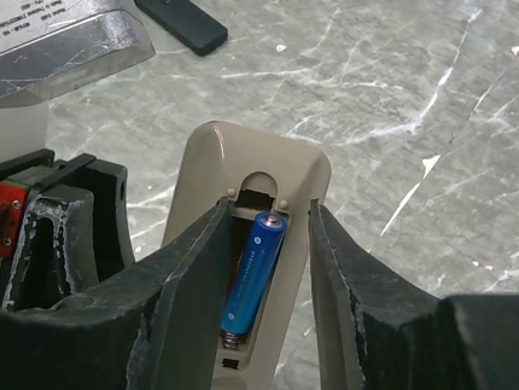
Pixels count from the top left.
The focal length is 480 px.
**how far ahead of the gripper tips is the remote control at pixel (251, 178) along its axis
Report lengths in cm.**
Roughly 0.9 cm ahead of the tips.

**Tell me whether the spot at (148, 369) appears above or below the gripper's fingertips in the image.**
The spot at (148, 369) appears below the gripper's fingertips in the image.

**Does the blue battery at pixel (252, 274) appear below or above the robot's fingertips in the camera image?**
The blue battery at pixel (252, 274) appears below the robot's fingertips in the camera image.

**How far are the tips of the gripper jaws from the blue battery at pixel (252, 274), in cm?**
The blue battery at pixel (252, 274) is 1.9 cm away.

